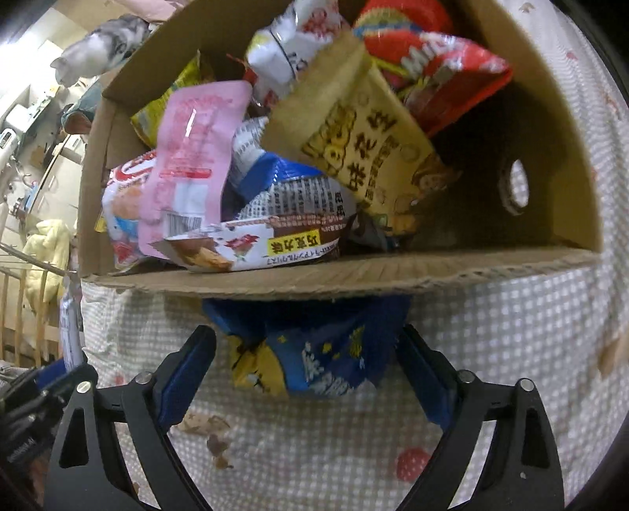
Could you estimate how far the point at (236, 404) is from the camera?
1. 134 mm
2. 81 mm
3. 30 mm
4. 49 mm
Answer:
1
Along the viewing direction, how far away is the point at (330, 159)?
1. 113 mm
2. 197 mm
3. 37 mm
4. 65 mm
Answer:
4
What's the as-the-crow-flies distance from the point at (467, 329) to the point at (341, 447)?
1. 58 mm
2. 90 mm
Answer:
2
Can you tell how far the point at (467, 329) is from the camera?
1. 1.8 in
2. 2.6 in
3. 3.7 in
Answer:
3
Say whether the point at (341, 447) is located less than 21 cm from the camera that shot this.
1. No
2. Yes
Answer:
2
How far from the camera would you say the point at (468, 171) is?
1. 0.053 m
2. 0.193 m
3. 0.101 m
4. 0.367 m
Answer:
3
